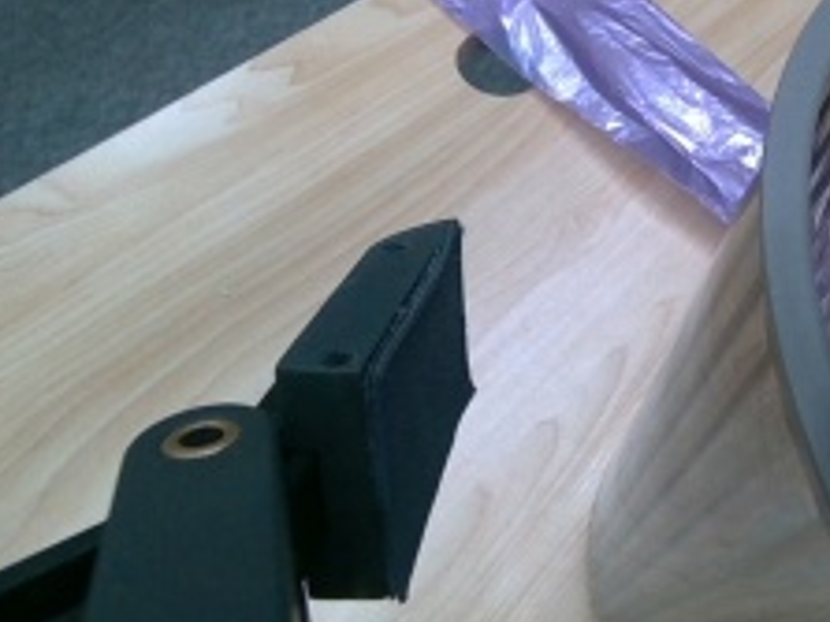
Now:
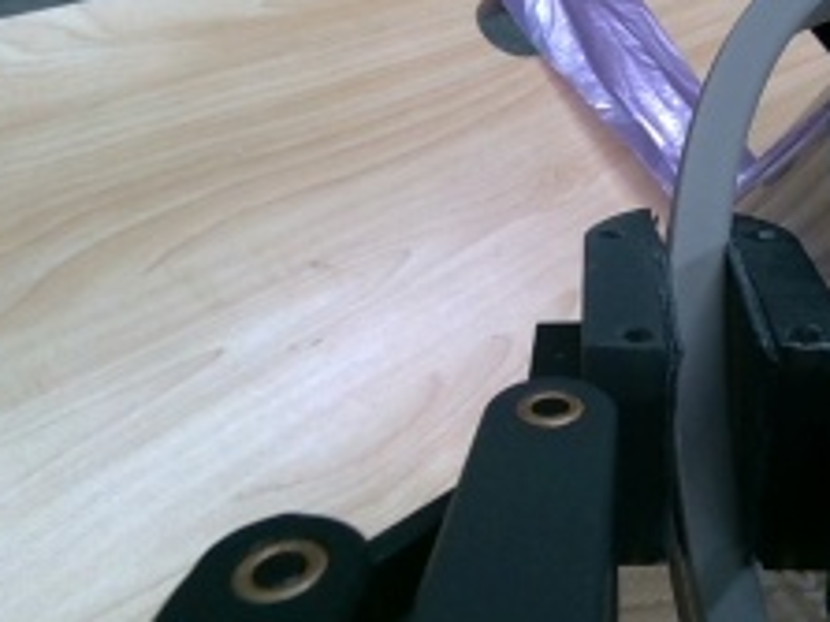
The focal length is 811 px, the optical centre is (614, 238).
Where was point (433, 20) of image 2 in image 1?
[411, 82]
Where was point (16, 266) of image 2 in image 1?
[21, 479]
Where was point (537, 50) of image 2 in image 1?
[530, 82]
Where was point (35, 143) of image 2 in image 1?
[20, 340]
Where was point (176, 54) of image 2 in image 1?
[147, 202]
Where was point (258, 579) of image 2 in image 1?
on the gripper
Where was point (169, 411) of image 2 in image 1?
hidden
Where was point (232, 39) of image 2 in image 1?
[201, 168]
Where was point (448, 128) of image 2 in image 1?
[447, 200]
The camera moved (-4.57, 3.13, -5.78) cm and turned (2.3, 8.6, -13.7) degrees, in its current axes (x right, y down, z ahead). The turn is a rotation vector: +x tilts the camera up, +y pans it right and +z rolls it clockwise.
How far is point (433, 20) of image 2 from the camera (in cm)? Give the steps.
Same point in image 1: (411, 82)
Lens distortion: small
Corrected for the turn = (411, 82) rotated by (-2.3, -8.6, 13.7) degrees = (321, 49)
Disparity in x = 321 - 433 = -112 px
Pixels from centre = 321 - 614 = -293 px
Depth = (focal length * move right - pixels from centre * move ahead) / disparity = (811 * (-4.57) - (-293) * (-5.78)) / (-112) = (-3706.27 - 1693.54) / (-112) = -5399.81 / (-112) = 48.2 cm
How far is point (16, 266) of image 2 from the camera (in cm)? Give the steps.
Same point in image 1: (21, 479)
Lens distortion: small
Corrected for the turn = (21, 479) rotated by (-2.3, -8.6, 13.7) degrees = (-251, 365)
Disparity in x = -251 - 16 = -267 px
Pixels from centre = -251 - 614 = -865 px
Depth = (focal length * move right - pixels from centre * move ahead) / disparity = (811 * (-4.57) - (-865) * (-5.78)) / (-267) = (-3706.27 - 4999.7) / (-267) = -8705.97 / (-267) = 32.6 cm
